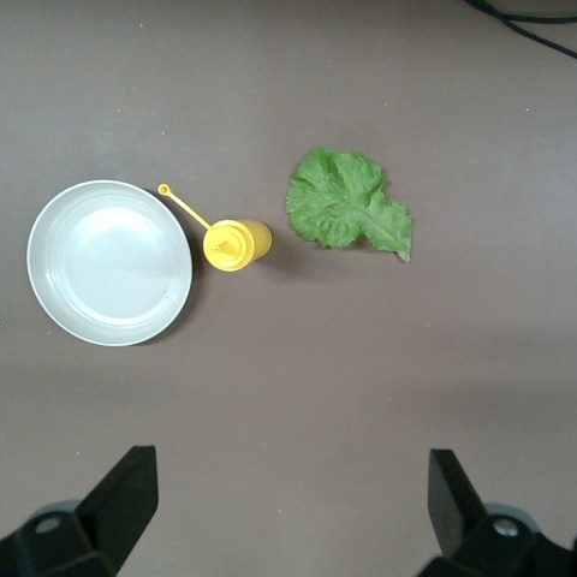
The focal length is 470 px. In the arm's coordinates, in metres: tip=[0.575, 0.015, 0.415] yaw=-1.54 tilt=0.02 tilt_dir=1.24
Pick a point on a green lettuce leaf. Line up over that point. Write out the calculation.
Green lettuce leaf: at (339, 203)
Going straight down, the gripper lands at: (323, 302)
Gap right in the picture ≈ 0.021 m
Gap up in the picture ≈ 0.119 m
Picture right, in the arm's axes = (cos(yaw), sin(yaw)) = (cos(-1.54), sin(-1.54)) = (0.031, -1.000)
Picture up, in the arm's axes = (-sin(yaw), cos(yaw)) = (1.000, 0.031)
Move = gap right × picture right + gap up × picture up = 0.021 × (0.031, -1.000) + 0.119 × (1.000, 0.031) = (0.120, -0.017) m
Target = tip + move = (0.575, 0.015) + (0.120, -0.017) = (0.695, -0.002) m
Distance to move = √(0.120² + (-0.017)²) = 0.121 m
Lined up to begin with (within 0.02 m)? 0.121 ≥ 0.02, so no
